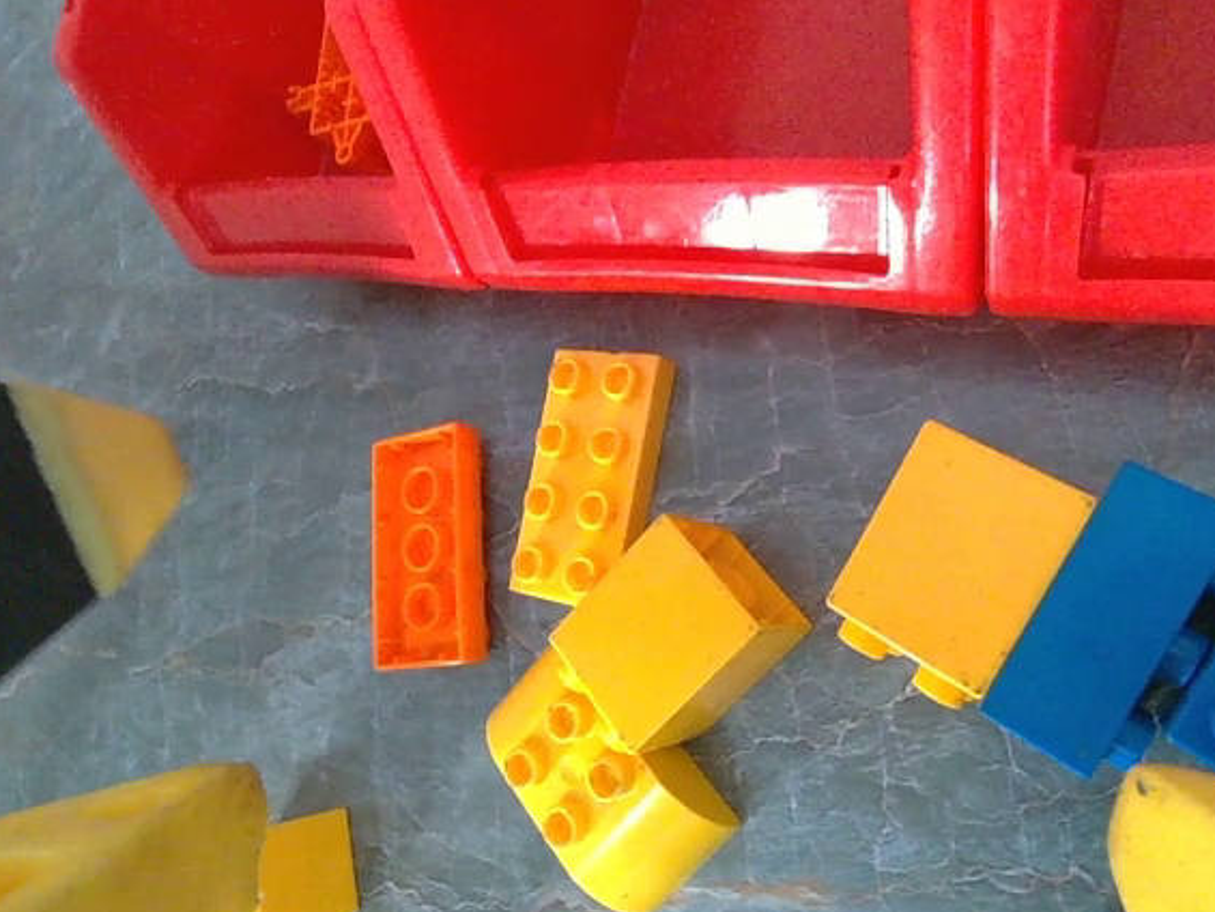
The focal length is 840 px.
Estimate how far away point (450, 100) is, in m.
0.18
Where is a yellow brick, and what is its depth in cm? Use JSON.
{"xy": [585, 506], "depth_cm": 20.4}
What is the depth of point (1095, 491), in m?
0.16
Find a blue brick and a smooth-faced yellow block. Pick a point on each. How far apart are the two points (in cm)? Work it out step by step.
Blue brick: at (1160, 545), depth ≈ 13.0 cm
Smooth-faced yellow block: at (968, 538), depth ≈ 14.4 cm
Difference across the image ≈ 2.6 cm
Depth difference = 14.4 - 13.0 = 1.4 cm
Distance = √(difference across the image² + depth difference²) = √(2.6² + 1.4²) = 3.0 cm
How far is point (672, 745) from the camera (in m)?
0.18
